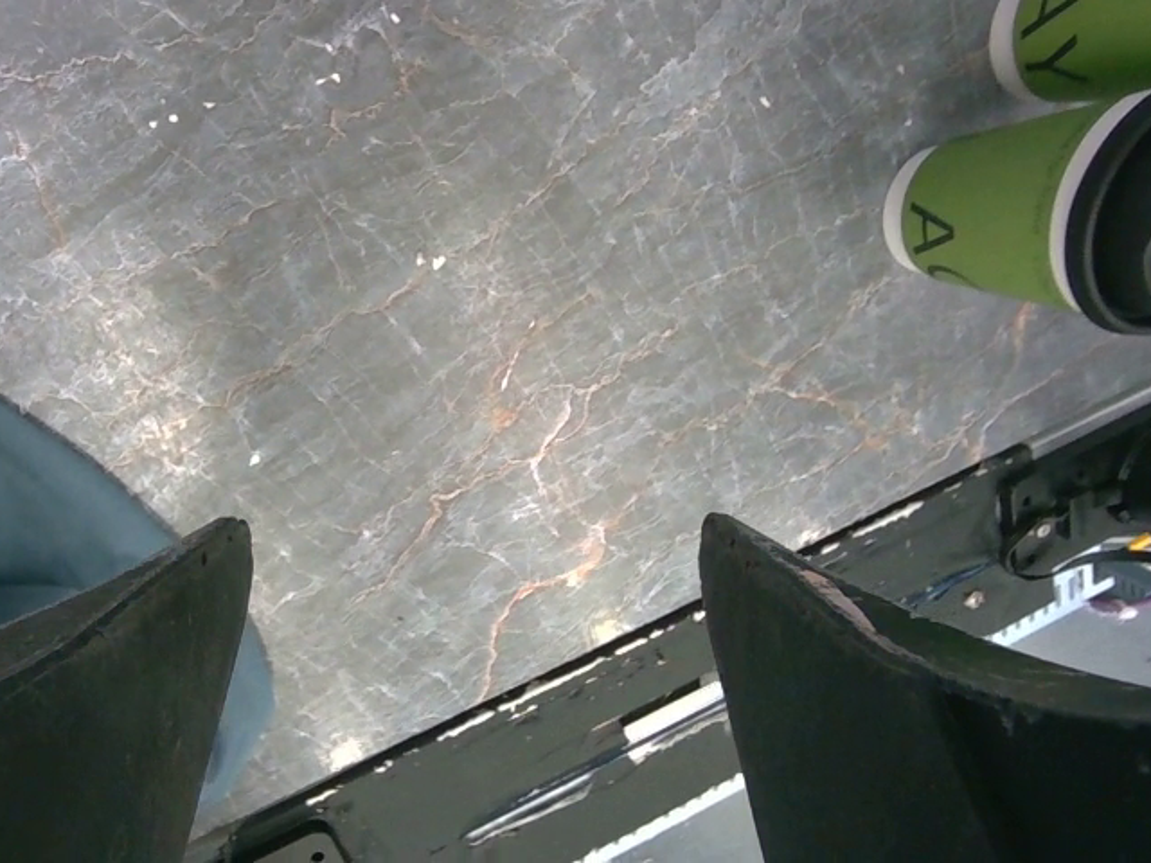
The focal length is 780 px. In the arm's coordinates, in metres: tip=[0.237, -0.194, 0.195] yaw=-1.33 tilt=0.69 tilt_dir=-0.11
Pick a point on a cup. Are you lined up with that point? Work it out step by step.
Cup: pixel (1060, 211)
Spot straight below the gripper: (353, 374)
Gap right in the image ≈ 0.246 m
Gap up in the image ≈ 0.064 m
Image right, in the arm's axes = (cos(yaw), sin(yaw)) = (cos(-1.33), sin(-1.33)) = (0.238, -0.971)
Image up, in the arm's axes = (-sin(yaw), cos(yaw)) = (0.971, 0.238)
Move = gap right · image right + gap up · image up = 0.246 · (0.238, -0.971) + 0.064 · (0.971, 0.238) = (0.121, -0.224) m
Goal = tip + move = (0.237, -0.194) + (0.121, -0.224) = (0.358, -0.418) m
Distance to move = √(0.121² + (-0.224)²) = 0.255 m
Lined up (within 0.02 m)? 0.255 ≥ 0.02, so no
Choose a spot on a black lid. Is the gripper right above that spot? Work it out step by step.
Black lid: pixel (1150, 225)
Spot straight below the gripper: (353, 374)
Gap right in the image ≈ 0.254 m
Gap up in the image ≈ 0.059 m
Image right, in the arm's axes = (cos(yaw), sin(yaw)) = (cos(-1.33), sin(-1.33)) = (0.238, -0.971)
Image up, in the arm's axes = (-sin(yaw), cos(yaw)) = (0.971, 0.238)
Move = gap right · image right + gap up · image up = 0.254 · (0.238, -0.971) + 0.059 · (0.971, 0.238) = (0.118, -0.233) m
Goal = tip + move = (0.237, -0.194) + (0.118, -0.233) = (0.355, -0.427) m
Distance to move = √(0.118² + (-0.233)²) = 0.261 m
Lined up (within 0.02 m)? 0.261 ≥ 0.02, so no
